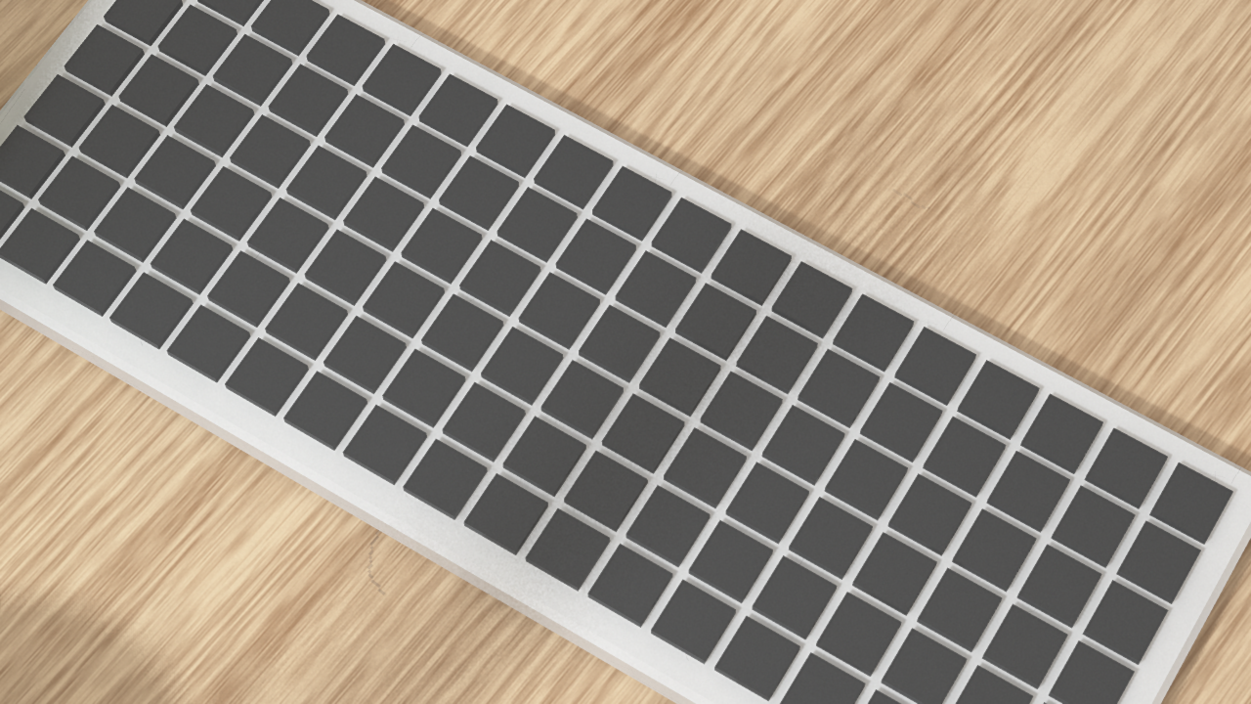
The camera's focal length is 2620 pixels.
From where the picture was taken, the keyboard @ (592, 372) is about 70.1 cm away.
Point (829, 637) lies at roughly 67.0 cm from the camera.
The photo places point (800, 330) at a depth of 70.8 cm.
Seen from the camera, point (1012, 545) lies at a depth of 68.0 cm.
